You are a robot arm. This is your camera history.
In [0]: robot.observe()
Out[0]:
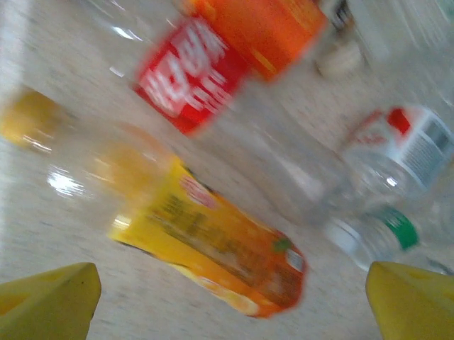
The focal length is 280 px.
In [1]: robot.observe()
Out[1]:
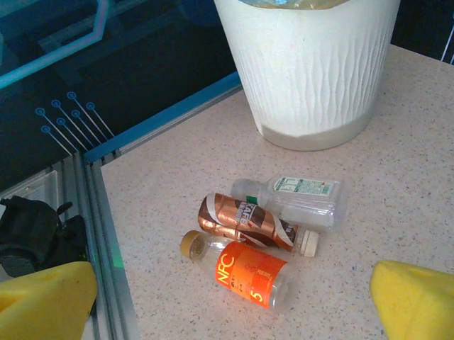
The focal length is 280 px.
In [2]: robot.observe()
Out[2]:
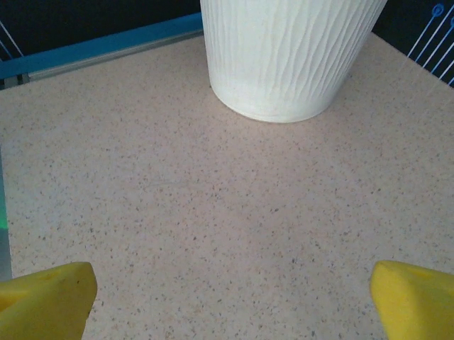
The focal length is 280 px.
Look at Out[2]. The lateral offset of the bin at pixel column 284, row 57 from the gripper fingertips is 6.3 centimeters right.
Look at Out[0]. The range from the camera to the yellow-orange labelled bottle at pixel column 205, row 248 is 15.9 centimeters.
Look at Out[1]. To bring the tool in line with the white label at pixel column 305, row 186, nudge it right.
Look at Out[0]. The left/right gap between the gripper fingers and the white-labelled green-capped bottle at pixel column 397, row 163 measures 12.2 centimeters right.
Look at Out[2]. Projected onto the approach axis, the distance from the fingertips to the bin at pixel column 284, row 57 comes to 28.1 centimeters.
